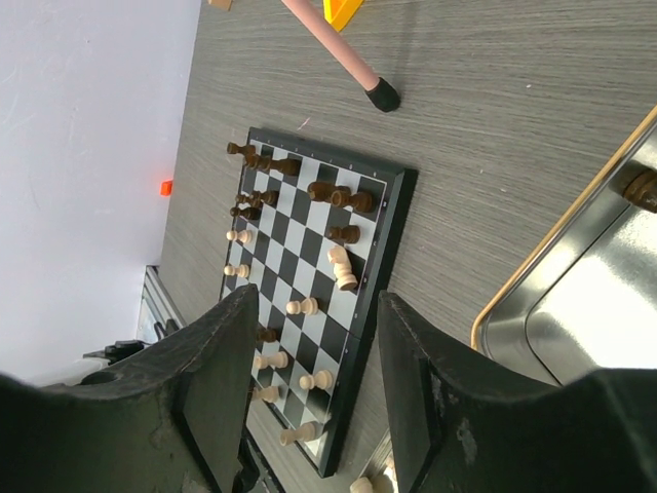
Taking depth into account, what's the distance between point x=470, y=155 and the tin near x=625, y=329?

Around 142 mm.

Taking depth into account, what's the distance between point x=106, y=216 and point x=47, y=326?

Around 262 mm.

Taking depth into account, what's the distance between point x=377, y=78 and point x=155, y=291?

Around 728 mm.

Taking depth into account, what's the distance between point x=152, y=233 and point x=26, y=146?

Around 279 mm.

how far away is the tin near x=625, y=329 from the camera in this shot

Around 222 mm.

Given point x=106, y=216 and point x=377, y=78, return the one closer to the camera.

Point x=377, y=78.

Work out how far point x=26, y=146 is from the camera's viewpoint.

Around 762 mm.

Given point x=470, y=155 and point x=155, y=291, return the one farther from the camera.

Point x=155, y=291.

